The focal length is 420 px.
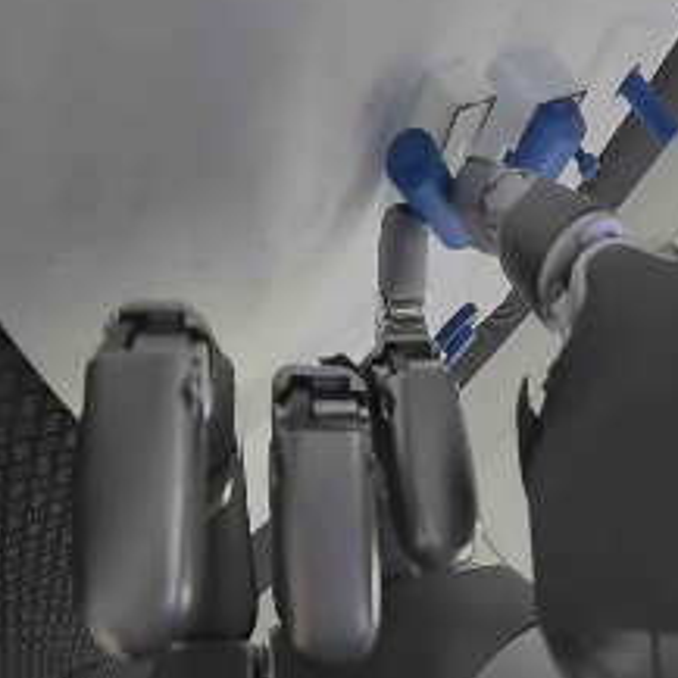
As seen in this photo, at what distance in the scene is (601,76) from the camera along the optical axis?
0.550 feet

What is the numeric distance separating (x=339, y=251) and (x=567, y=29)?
0.358 ft

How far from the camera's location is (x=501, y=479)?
1453 mm

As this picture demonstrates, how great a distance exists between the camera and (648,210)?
1148mm

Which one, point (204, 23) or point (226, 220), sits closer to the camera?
point (204, 23)

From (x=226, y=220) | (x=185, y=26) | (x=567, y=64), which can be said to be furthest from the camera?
(x=567, y=64)

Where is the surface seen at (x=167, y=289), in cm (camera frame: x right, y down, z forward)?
(-4.2, -0.9, 10.0)

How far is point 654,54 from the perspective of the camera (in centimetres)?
19.3

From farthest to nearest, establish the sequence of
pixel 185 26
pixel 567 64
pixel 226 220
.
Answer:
pixel 567 64, pixel 226 220, pixel 185 26

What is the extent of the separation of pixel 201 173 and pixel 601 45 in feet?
0.578

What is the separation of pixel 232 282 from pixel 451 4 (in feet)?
0.267

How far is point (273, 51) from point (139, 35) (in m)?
0.026

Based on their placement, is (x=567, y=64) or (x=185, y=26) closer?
(x=185, y=26)

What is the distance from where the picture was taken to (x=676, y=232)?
108.5 cm

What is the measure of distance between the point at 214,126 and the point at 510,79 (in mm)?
92

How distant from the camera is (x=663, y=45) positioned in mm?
190

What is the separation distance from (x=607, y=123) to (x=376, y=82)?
23.6 centimetres

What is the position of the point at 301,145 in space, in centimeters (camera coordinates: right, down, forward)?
(-1.0, -3.6, 9.7)

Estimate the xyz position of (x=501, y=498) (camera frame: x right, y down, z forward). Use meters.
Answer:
(0.588, 0.491, 1.440)

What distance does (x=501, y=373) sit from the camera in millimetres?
1397

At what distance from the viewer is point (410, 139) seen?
4.26 inches

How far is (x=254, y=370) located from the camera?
0.527ft
